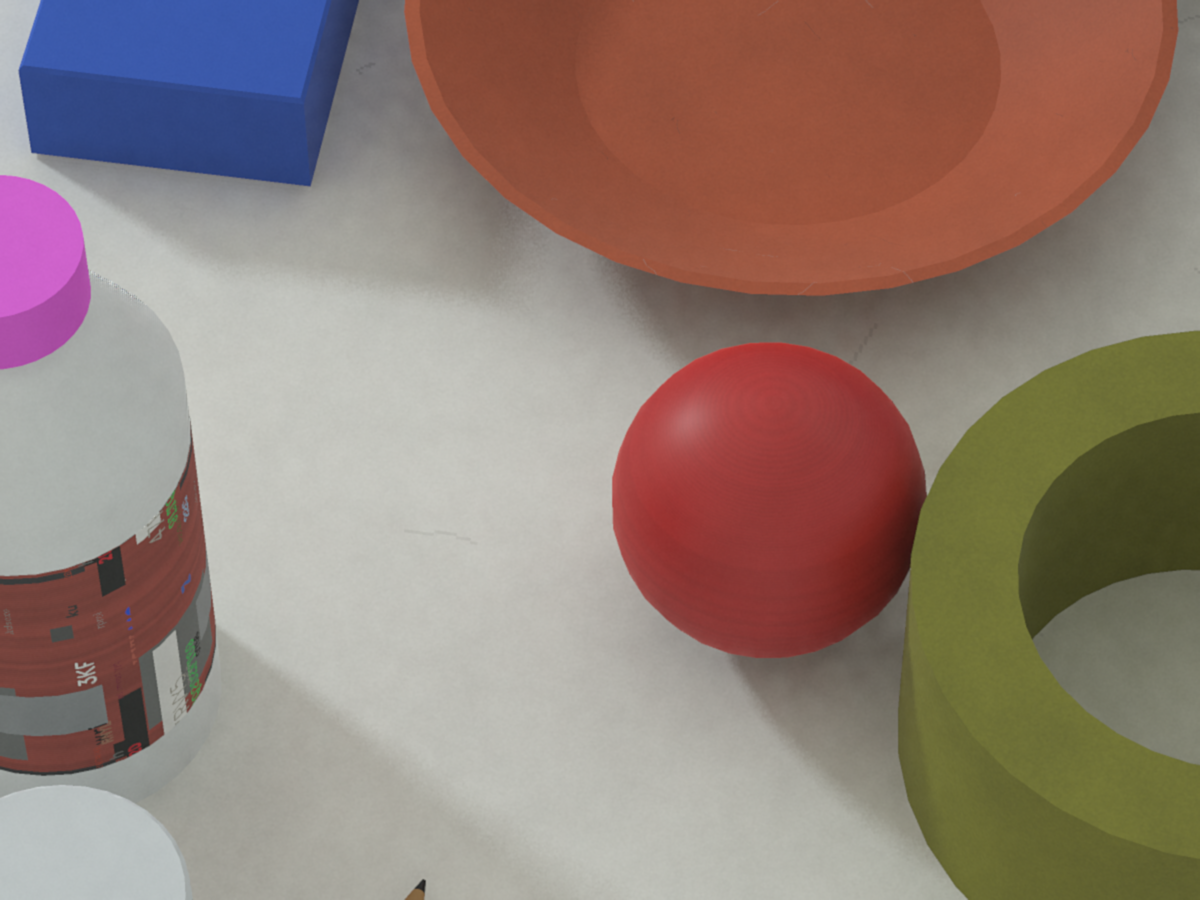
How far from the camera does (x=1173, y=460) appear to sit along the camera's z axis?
81.1 cm

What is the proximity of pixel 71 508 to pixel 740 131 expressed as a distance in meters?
0.211

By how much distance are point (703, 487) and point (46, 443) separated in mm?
121

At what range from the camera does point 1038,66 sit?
2.966ft

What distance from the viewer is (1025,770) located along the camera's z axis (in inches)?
29.71

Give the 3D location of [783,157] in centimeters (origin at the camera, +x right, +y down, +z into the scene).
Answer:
(3.6, -5.8, 89.5)

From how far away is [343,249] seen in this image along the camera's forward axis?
0.886m

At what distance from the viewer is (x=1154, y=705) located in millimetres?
820

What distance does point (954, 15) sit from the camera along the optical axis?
0.918m

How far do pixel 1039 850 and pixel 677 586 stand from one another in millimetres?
81

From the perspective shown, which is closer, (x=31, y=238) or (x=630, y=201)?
(x=31, y=238)

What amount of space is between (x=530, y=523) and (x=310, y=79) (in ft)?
0.334

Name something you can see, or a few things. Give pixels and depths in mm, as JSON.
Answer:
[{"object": "ball", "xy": [768, 499], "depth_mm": 785}]

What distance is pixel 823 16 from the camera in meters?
0.918

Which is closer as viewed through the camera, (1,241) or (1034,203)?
(1,241)

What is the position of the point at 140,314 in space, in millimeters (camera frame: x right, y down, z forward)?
(-77, -23, 754)

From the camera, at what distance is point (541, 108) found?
896 mm

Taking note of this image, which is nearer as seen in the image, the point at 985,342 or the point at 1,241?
the point at 1,241
